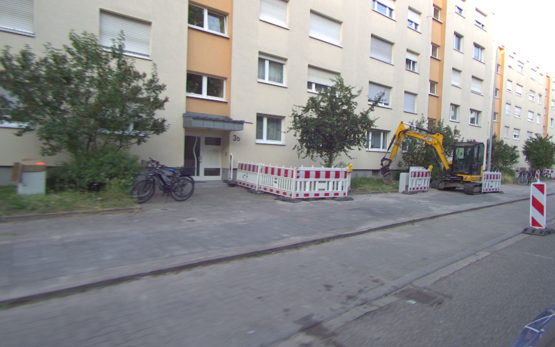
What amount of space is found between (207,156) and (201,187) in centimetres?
196

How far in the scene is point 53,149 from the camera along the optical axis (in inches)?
379

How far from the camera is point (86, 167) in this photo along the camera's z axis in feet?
27.7

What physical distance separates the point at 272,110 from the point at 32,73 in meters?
9.66

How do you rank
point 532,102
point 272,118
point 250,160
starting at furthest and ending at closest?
point 532,102
point 272,118
point 250,160

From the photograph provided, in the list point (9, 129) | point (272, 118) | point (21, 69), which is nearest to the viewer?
point (21, 69)

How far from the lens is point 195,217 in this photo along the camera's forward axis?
7119 millimetres

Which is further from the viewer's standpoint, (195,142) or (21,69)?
(195,142)

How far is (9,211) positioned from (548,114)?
209 feet

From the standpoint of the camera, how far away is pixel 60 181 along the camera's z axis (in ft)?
28.7

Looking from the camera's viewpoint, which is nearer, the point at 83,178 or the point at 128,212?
the point at 128,212

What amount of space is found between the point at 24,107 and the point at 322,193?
27.5 feet

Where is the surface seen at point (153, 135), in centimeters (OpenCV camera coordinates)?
(-472, -141, 1217)

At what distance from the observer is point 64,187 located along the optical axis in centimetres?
863

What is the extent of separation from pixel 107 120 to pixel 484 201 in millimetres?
13679

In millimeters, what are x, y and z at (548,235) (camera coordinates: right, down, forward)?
(6157, 1351, 7272)

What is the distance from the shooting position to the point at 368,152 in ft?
64.4

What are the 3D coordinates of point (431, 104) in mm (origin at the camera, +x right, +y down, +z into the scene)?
(11792, -5091, 24245)

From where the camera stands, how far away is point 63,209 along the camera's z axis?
6722mm

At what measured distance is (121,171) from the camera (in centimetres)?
882

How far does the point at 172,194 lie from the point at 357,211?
17.2 feet

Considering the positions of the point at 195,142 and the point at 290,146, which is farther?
the point at 290,146

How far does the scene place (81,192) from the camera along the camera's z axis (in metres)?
8.30
